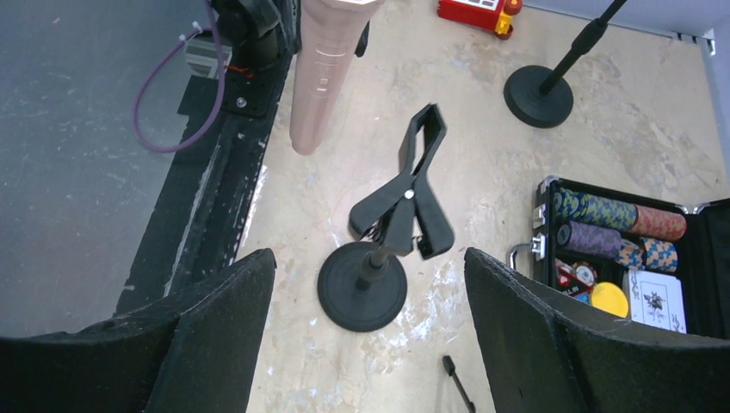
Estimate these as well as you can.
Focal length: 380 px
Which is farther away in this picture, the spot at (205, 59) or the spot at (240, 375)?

The spot at (205, 59).

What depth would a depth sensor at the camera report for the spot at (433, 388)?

0.432 metres.

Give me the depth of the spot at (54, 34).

0.525 metres.

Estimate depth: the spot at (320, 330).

0.440 metres.

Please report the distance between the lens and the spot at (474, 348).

0.452 metres.

